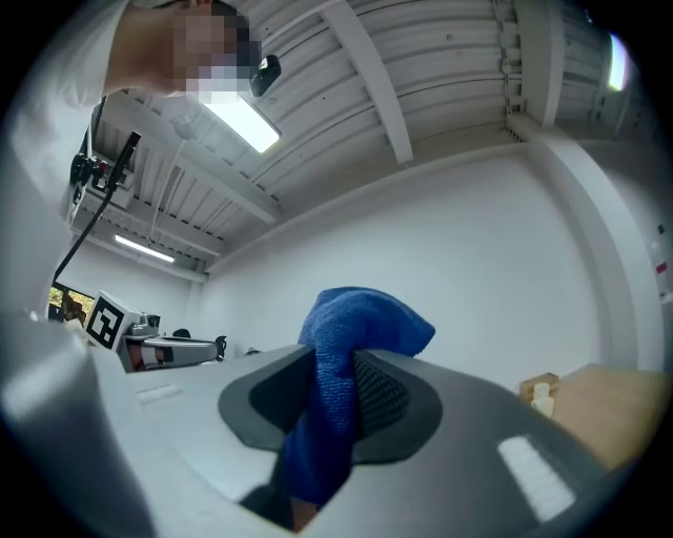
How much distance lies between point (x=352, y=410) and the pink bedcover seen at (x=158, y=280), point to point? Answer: I can't find the pink bedcover in this picture.
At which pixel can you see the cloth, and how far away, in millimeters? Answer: (x=346, y=357), 94 millimetres
